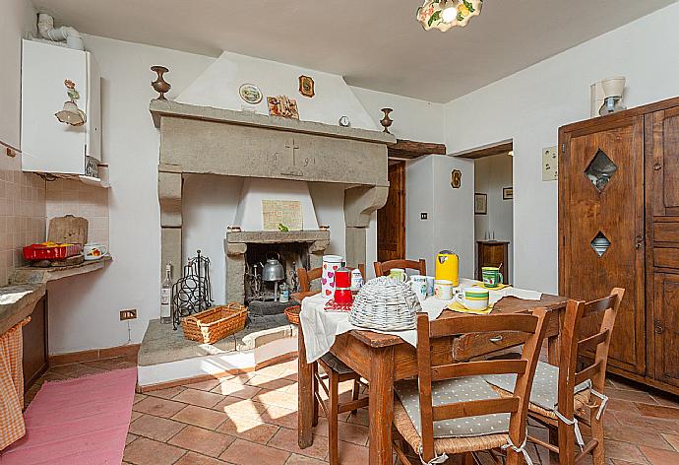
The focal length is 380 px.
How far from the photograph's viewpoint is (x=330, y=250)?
4.45 m

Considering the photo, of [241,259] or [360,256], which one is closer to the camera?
[241,259]

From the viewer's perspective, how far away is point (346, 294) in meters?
1.64

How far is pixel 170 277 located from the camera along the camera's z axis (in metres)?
3.40

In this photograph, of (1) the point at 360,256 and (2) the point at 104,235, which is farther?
(1) the point at 360,256

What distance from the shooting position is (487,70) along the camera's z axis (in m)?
3.96

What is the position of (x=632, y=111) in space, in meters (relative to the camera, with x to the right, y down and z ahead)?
(1.95, -0.80, 2.52)

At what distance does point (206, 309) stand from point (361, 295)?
8.30ft

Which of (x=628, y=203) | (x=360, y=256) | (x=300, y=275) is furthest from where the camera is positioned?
(x=360, y=256)

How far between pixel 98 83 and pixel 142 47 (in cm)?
57

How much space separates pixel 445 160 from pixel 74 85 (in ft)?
13.0

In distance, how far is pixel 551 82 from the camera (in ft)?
12.0

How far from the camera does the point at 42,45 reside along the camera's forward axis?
2.70m

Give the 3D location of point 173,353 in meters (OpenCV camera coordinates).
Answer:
(-1.19, 0.87, 2.72)

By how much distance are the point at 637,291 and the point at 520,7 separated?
2.16 metres

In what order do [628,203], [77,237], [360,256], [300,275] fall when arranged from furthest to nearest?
[360,256], [77,237], [628,203], [300,275]

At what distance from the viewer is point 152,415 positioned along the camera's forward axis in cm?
229

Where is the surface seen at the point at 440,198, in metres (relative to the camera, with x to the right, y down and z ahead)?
(1.30, -0.44, 4.88)

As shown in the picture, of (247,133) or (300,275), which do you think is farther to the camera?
(247,133)

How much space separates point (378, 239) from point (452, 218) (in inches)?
49.1

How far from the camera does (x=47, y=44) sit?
272cm

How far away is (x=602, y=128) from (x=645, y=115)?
10.1 inches

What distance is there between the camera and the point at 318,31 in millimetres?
3133
